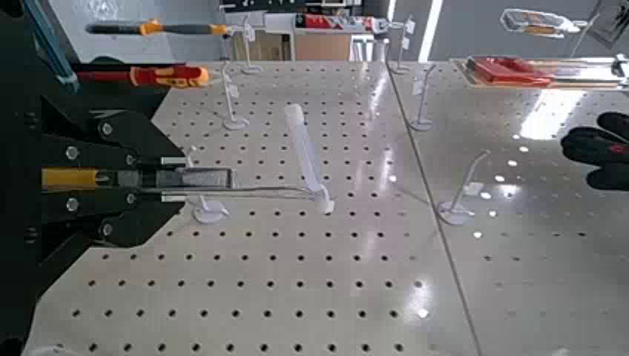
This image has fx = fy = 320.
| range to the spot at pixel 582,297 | 306 millimeters |
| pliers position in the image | 52,49 |
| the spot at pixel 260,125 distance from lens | 491 millimeters |
